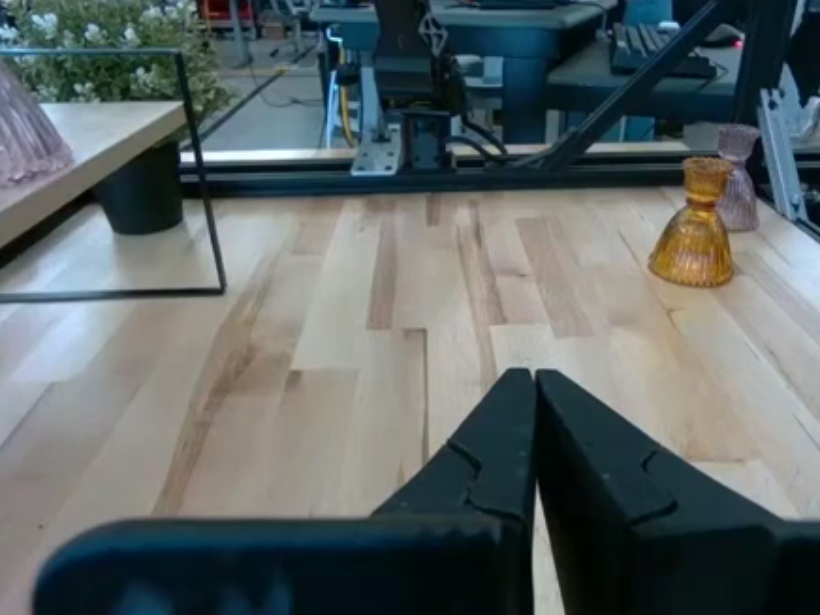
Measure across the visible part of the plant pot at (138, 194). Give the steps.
Actual size ≈ 7.4 cm
Edges: (105, 216), (179, 179)
Size in pixels = √((179 - 105)² + (216 - 179)²) = 83 px
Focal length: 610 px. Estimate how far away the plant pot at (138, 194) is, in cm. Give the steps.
Distance = focal length · actual size / size in pixels = 610 · 7.4 / 83 = 54.4 cm
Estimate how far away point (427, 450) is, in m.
0.33
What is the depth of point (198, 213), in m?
0.62
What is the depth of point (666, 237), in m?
0.51
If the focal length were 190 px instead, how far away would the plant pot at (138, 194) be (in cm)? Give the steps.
Distance = focal length · actual size / size in pixels = 190 · 7.4 / 83 = 16.9 cm
